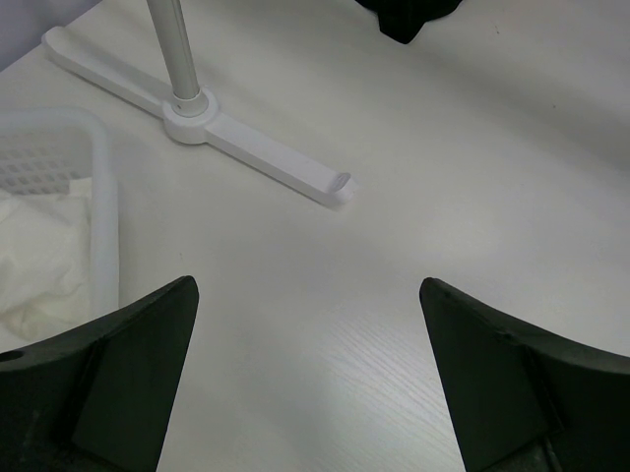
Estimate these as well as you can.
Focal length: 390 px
How much distance separates the camera from the worktop at column 413, row 198 (centimetres)? Answer: 38.6 cm
Is distance camera to point column 111, row 385 smaller than 20 cm? Answer: yes
Out of point column 366, row 375 and point column 58, row 28, which one is the farther away? Answer: point column 58, row 28
Quick one: depth of point column 324, row 59 (centimetres)? Answer: 44.6 cm
Is point column 544, row 152 farther from the camera than point column 134, row 396, or is it the other way around? Answer: point column 544, row 152
How far from the camera would you say point column 538, row 78 is (centimetres)? Answer: 45.2 cm
What's the as-the-crow-flies distance from the worktop at column 413, row 198 to point column 538, row 78 (centimetres)? Answer: 23.4 cm
